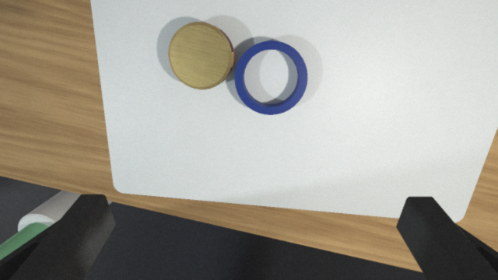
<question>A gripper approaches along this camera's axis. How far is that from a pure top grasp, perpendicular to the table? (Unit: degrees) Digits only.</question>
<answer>19</answer>
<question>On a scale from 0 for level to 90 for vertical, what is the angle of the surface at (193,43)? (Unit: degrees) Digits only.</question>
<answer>0</answer>
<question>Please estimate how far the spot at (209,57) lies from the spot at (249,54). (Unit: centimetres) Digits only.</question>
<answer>5</answer>
